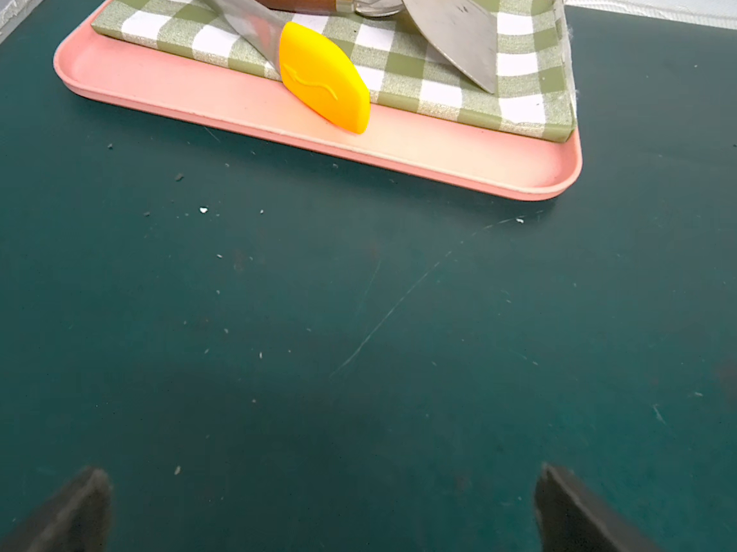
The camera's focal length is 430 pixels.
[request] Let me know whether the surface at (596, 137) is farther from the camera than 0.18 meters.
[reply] Yes
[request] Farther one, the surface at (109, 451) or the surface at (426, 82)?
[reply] The surface at (426, 82)
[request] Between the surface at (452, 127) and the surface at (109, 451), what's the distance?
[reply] Around 0.219 meters
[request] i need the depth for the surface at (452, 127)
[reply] Around 0.247 meters
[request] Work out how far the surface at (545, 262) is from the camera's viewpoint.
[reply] Around 0.215 meters
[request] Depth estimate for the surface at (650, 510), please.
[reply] Around 0.165 meters
